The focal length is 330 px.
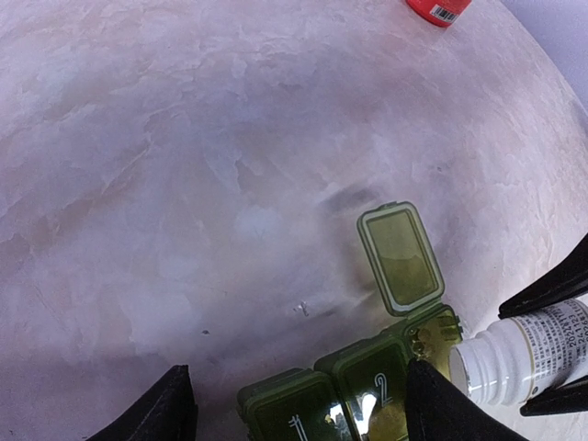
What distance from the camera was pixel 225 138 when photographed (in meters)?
0.132

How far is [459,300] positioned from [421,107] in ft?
0.375

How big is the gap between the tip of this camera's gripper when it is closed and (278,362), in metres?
0.017

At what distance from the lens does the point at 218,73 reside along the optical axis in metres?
0.143

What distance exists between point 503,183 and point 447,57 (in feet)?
0.365

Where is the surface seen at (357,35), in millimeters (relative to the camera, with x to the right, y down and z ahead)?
(41, -121, 186)

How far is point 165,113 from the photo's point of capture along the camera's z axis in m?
0.127

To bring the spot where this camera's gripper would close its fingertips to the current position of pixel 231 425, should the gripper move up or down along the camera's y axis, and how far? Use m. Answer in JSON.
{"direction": "down", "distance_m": 0.021}

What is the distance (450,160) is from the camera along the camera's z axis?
0.564 ft

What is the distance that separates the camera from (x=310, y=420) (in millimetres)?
83

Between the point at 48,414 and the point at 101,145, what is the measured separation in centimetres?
10.6

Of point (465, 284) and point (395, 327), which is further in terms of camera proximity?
point (465, 284)

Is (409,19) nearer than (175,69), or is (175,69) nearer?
(175,69)

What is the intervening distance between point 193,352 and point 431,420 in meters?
0.079

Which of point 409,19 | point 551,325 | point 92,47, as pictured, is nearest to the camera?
point 551,325

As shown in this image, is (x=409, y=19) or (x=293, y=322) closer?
(x=293, y=322)

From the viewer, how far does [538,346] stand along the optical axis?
0.080 m

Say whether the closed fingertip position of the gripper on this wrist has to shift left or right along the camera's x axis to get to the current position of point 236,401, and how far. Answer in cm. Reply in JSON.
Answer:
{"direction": "left", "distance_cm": 2.2}

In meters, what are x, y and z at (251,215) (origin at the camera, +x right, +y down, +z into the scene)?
(-0.017, -0.002, 0.125)

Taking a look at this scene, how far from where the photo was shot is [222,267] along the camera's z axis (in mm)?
115

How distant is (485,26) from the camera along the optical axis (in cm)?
28.3

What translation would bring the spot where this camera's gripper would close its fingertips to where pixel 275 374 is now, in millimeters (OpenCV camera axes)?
(-8, 4, 13)

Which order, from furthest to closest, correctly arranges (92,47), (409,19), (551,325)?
(409,19) → (92,47) → (551,325)

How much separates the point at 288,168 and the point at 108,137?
78 millimetres

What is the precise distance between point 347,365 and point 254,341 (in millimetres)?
35

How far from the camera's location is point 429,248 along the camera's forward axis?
0.122 meters

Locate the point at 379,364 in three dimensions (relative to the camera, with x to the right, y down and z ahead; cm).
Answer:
(2.7, 4.6, 9.5)
